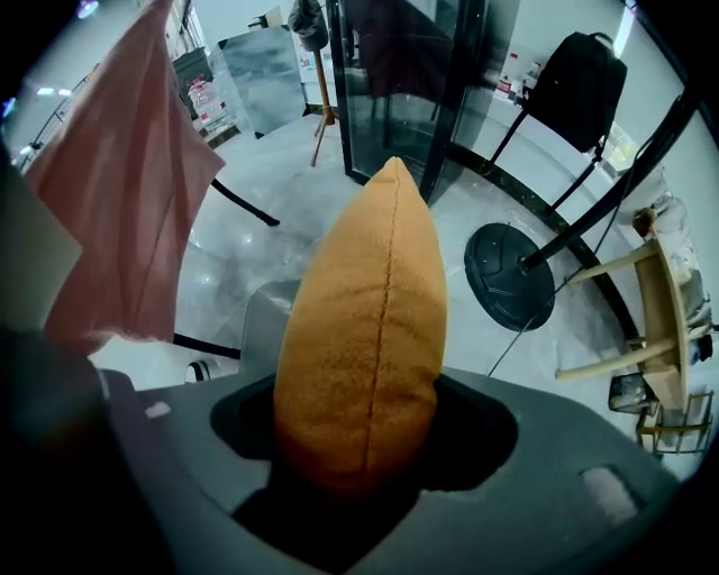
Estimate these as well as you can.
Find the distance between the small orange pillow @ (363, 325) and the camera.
About 6.6 centimetres.

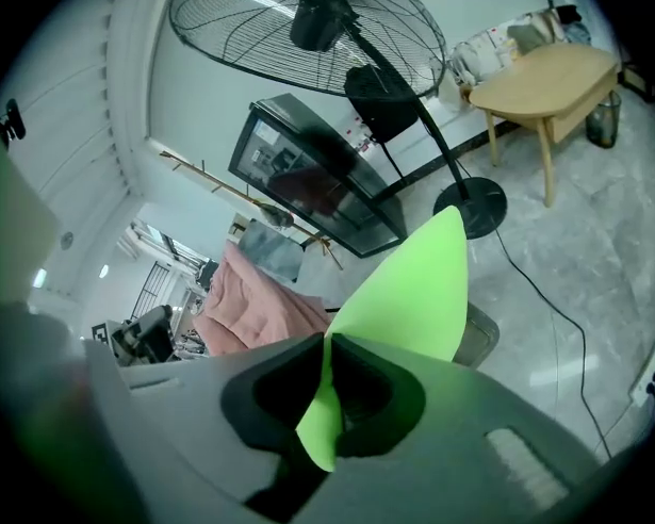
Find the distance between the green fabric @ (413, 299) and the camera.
About 11.1 centimetres.

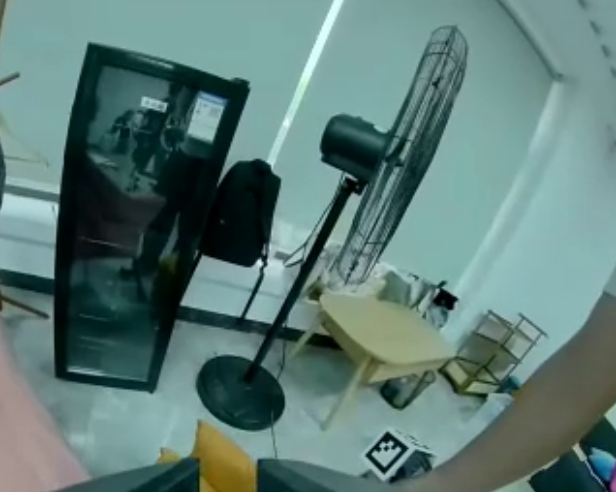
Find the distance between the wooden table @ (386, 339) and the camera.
About 126.7 centimetres.

